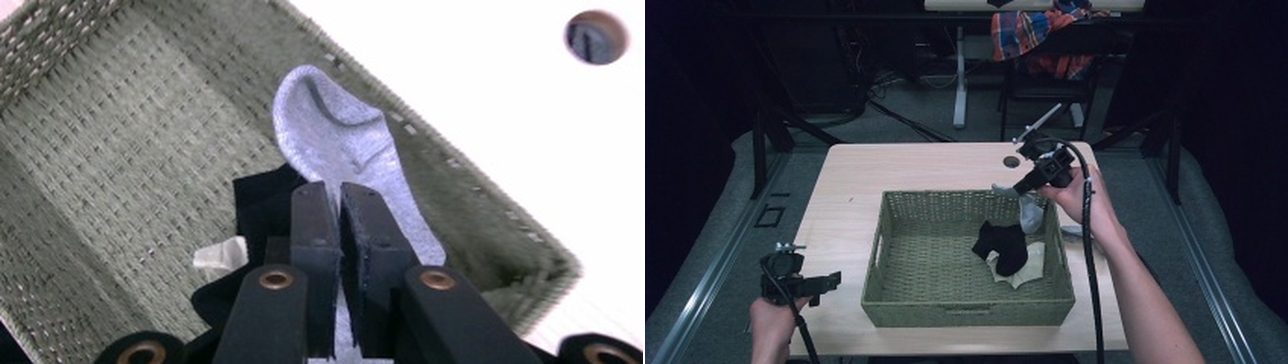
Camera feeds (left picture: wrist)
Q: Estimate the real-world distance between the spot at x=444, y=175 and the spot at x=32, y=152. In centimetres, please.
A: 32.9 centimetres
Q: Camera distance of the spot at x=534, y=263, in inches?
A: 8.7 inches
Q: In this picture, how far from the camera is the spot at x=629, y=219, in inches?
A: 12.7 inches
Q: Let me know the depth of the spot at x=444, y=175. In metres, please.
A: 0.232 metres
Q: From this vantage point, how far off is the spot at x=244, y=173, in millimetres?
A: 324 millimetres
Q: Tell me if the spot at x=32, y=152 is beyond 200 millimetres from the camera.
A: Yep
